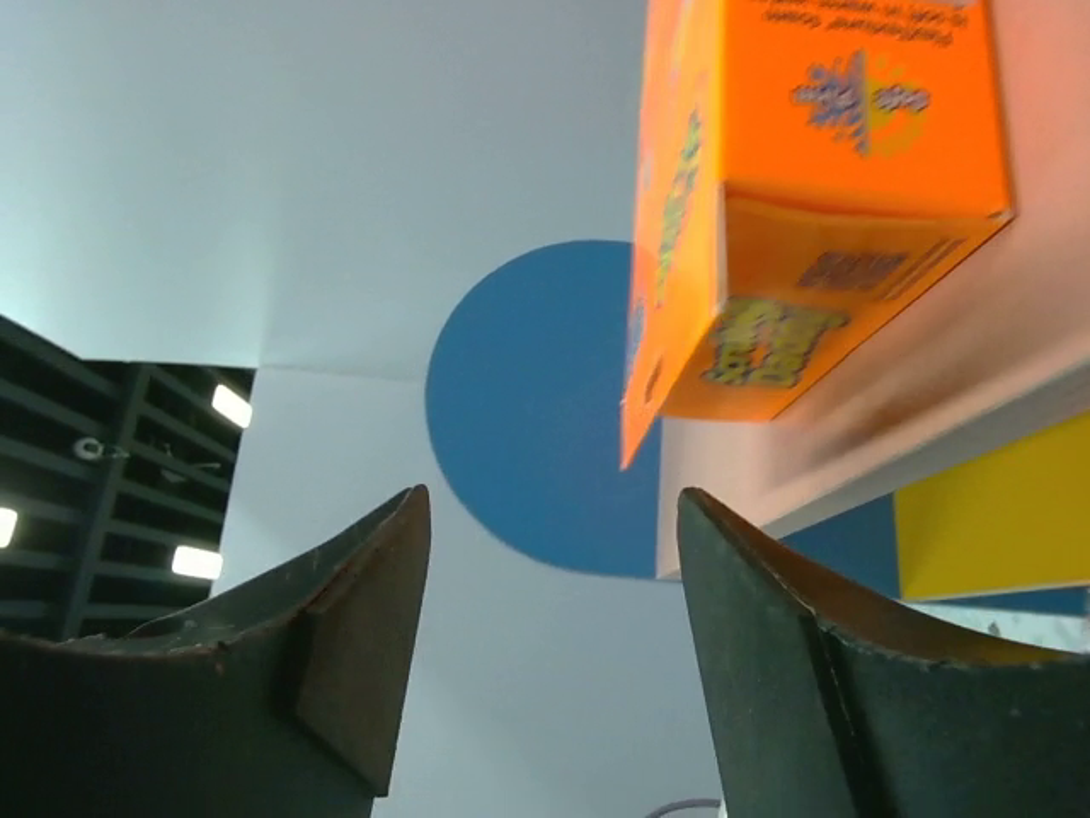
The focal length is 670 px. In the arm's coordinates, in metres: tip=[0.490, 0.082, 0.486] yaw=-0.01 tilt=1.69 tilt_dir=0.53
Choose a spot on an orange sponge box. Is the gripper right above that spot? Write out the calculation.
Orange sponge box: at (823, 171)
Where the gripper would land: (810, 535)
Offset right in the image ≈ 0.052 m
Offset up in the image ≈ -0.058 m, ignoring height (the point only appears above the landing spot because of the viewpoint)
Image right, in the arm's axes = (cos(yaw), sin(yaw)) = (cos(-0.01), sin(-0.01)) = (1.000, -0.010)
Image up, in the arm's axes = (-sin(yaw), cos(yaw)) = (0.010, 1.000)
Move = offset right * image right + offset up * image up = 0.052 * (1.000, -0.010) + (-0.058) * (0.010, 1.000) = (0.051, -0.059) m
New position = tip + move = (0.490, 0.082) + (0.051, -0.059) = (0.541, 0.023) m
Length of the move = sqrt(0.051^2 + (-0.059)^2) = 0.078 m
Lined up (within 0.02 m)? 0.078 >= 0.02, so no
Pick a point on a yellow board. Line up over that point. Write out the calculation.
Yellow board: at (997, 524)
Where the gripper would land: (810, 535)
Offset right in the image ≈ 0.021 m
Offset up in the image ≈ 0.135 m
Image right, in the arm's axes = (cos(yaw), sin(yaw)) = (cos(-0.01), sin(-0.01)) = (1.000, -0.010)
Image up, in the arm's axes = (-sin(yaw), cos(yaw)) = (0.010, 1.000)
Move = offset right * image right + offset up * image up = 0.021 * (1.000, -0.010) + 0.135 * (0.010, 1.000) = (0.022, 0.135) m
New position = tip + move = (0.490, 0.082) + (0.022, 0.135) = (0.512, 0.217) m
Length of the move = sqrt(0.022^2 + 0.135^2) = 0.137 m
Lined up already (within 0.02 m)? 0.137 >= 0.02, so no
